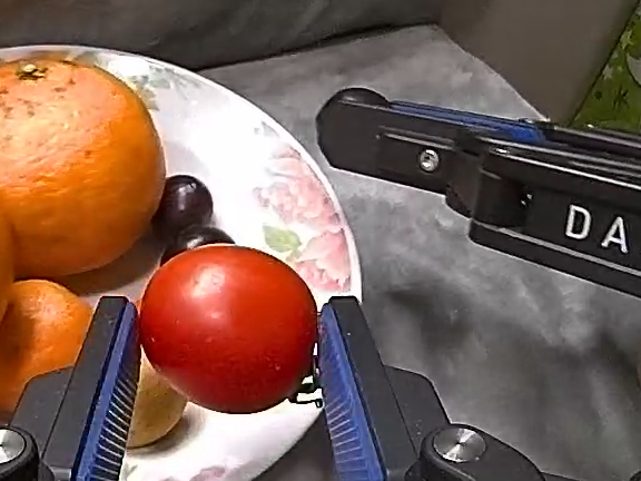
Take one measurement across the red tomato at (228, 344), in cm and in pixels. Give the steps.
Physical size ≈ 3.0 cm
Edge pixels: (228, 245), (228, 412)
Size in pixels = 412 - 245 = 167 px
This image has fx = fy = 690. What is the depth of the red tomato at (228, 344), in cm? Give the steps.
Distance = focal length × physical size / size in pixels = 690 × 3.0 / 167 = 12.4 cm
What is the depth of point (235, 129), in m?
0.25
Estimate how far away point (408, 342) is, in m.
0.22
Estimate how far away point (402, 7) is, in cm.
36.3
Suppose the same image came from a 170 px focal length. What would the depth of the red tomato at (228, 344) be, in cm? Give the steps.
Distance = focal length × physical size / size in pixels = 170 × 3.0 / 167 = 3.1 cm
